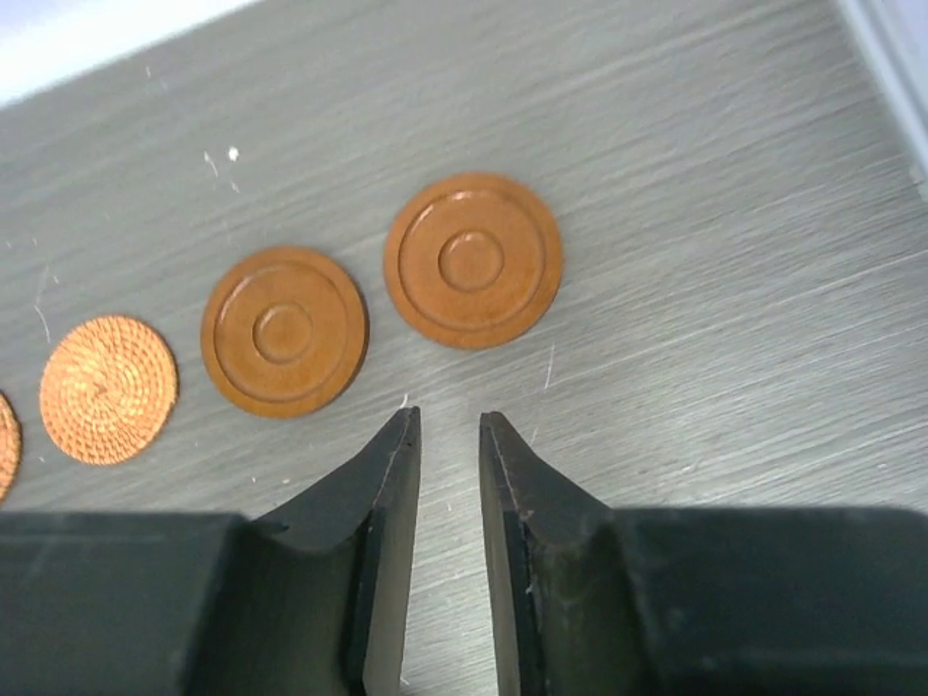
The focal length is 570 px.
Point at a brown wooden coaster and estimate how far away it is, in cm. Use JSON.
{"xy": [284, 318], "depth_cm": 36.2}
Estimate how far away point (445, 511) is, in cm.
34.0
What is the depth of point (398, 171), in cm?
37.0
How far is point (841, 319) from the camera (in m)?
0.322
